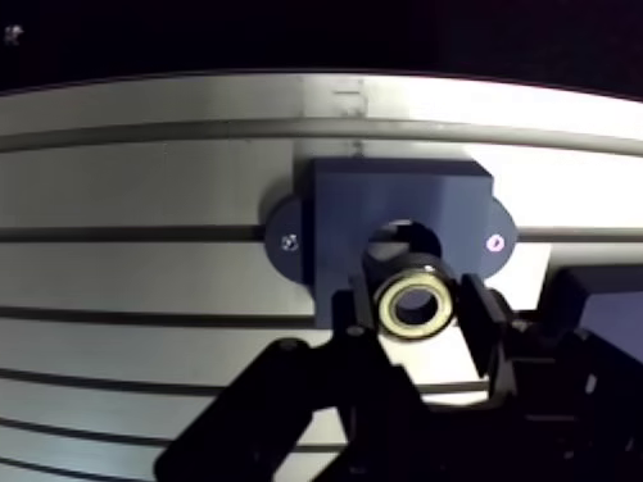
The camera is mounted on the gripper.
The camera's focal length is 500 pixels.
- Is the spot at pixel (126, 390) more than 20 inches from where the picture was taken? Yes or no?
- no
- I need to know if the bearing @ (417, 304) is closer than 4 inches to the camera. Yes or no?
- no
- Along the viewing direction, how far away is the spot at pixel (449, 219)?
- The spot at pixel (449, 219) sits about 8.0 inches away.
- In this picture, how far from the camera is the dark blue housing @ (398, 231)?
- Estimated at 8.4 inches.
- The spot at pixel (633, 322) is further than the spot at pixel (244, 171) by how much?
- Around 1.4 inches, I think.
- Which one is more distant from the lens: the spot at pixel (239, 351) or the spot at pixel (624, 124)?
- The farther one is the spot at pixel (239, 351).
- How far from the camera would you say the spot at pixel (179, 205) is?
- It's roughly 8.8 inches from the lens.
